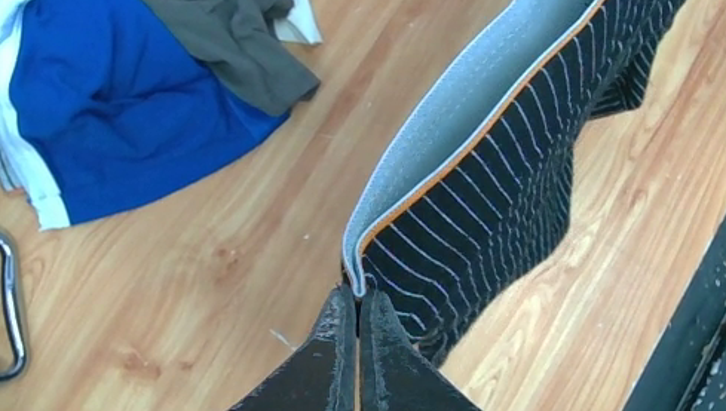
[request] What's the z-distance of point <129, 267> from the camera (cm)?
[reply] The camera is 43.5 centimetres from point <129, 267>.
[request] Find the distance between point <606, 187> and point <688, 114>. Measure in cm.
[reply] Estimated: 8.2 centimetres.
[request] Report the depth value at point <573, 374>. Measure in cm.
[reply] Point <573, 374> sits about 41.6 centimetres away.
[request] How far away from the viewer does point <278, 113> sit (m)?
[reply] The camera is 0.430 metres from point <278, 113>.
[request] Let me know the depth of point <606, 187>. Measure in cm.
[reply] 44.4 centimetres.
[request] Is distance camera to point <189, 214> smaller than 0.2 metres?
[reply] No
